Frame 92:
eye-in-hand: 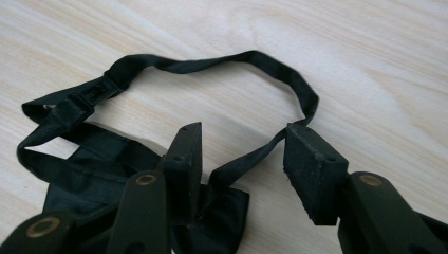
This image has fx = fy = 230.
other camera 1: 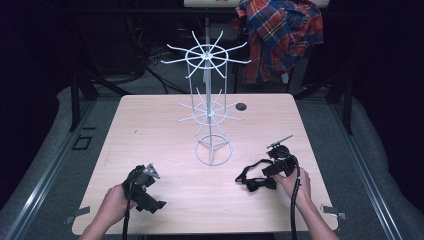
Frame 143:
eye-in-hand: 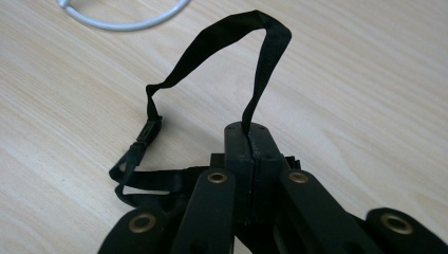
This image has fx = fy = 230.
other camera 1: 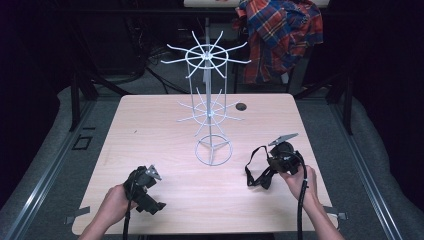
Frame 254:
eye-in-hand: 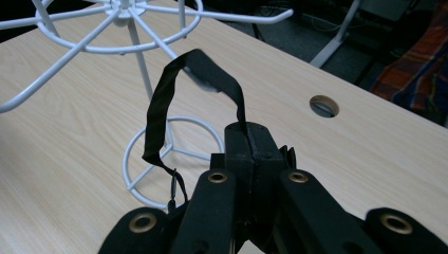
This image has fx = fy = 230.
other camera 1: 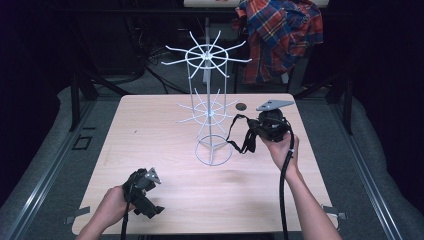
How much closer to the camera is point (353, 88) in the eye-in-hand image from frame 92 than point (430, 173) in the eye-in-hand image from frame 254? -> 190 millimeters
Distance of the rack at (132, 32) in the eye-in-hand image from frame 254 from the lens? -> roughly 163 millimeters
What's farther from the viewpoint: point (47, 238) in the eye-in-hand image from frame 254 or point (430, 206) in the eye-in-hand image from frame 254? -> point (430, 206) in the eye-in-hand image from frame 254
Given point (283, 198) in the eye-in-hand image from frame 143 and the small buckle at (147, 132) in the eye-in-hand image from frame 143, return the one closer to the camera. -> point (283, 198) in the eye-in-hand image from frame 143
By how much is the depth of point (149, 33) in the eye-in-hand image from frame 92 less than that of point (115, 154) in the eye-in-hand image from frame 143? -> 39 millimeters
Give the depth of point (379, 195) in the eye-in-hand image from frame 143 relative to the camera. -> roughly 182 millimeters
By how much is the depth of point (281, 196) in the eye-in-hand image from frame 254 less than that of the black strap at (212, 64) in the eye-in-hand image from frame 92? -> 59 millimeters
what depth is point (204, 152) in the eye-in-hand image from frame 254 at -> roughly 318 millimeters
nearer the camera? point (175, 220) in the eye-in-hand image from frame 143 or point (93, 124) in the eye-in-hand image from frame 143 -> point (175, 220) in the eye-in-hand image from frame 143
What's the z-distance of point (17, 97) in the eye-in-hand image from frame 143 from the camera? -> roughly 180 millimeters
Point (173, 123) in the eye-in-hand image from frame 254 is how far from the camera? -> roughly 344 millimeters
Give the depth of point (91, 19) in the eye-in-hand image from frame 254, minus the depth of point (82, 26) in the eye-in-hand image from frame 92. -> 354 millimeters
